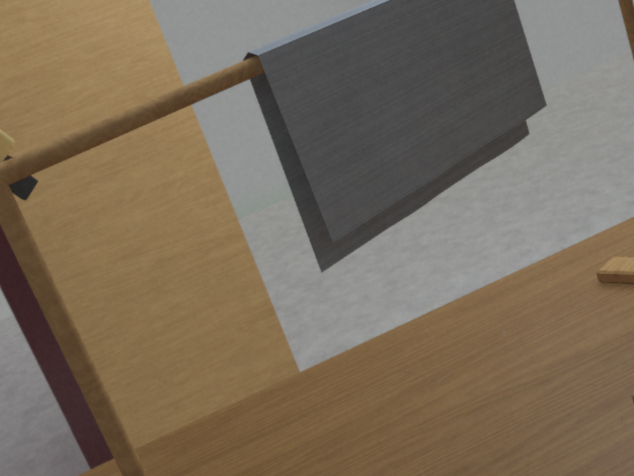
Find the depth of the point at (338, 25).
Close to 42.3 cm.

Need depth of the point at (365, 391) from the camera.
About 69.2 cm from the camera.

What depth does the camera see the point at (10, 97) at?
It's 156.4 cm away.

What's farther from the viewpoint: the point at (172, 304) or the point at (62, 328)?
The point at (172, 304).

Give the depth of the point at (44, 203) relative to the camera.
Estimated at 161.8 cm.

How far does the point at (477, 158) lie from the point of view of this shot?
It's 51.7 cm away.

